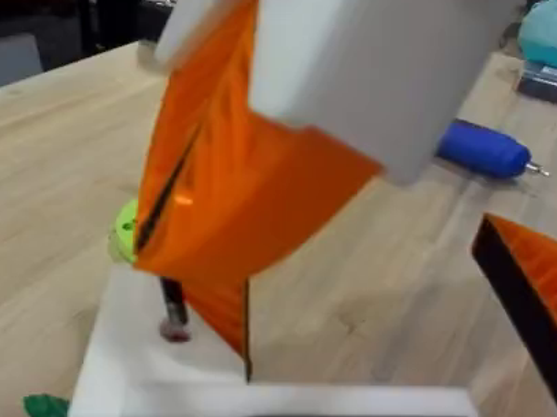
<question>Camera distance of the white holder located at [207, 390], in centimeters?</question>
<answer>10.0cm.</answer>
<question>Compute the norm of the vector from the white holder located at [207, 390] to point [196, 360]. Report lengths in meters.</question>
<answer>0.017m.</answer>
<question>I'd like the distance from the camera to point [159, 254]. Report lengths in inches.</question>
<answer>5.0in.</answer>
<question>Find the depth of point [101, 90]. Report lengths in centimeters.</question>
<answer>63.1cm.</answer>
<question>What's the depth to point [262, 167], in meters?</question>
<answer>0.101m.</answer>
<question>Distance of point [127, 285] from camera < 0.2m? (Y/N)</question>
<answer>Y.</answer>
